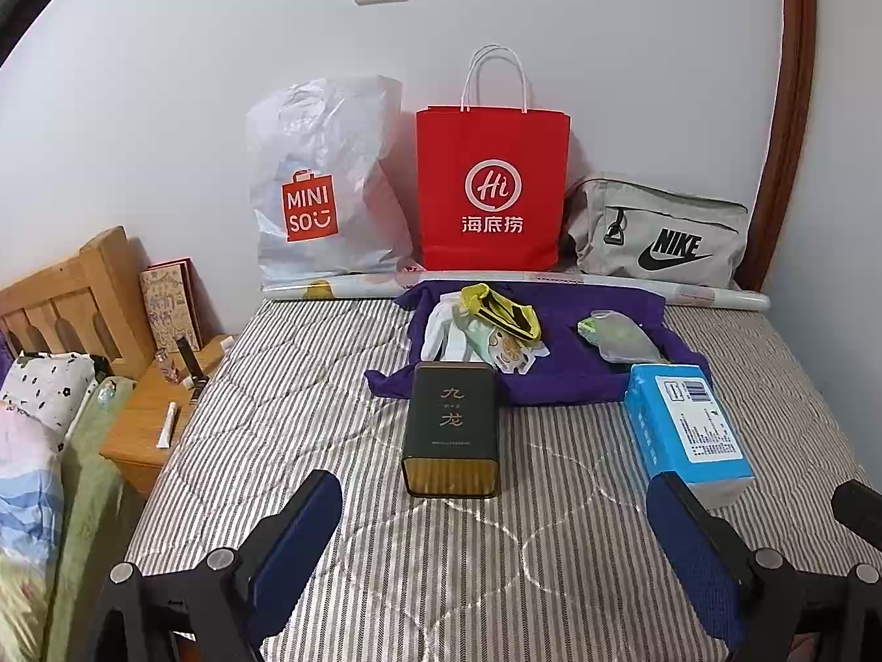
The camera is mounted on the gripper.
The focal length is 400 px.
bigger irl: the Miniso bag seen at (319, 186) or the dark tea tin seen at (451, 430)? The Miniso bag
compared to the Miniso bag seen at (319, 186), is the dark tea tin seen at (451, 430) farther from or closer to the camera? Closer
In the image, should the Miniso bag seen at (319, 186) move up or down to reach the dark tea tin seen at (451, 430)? Down
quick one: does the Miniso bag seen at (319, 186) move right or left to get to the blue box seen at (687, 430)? Right
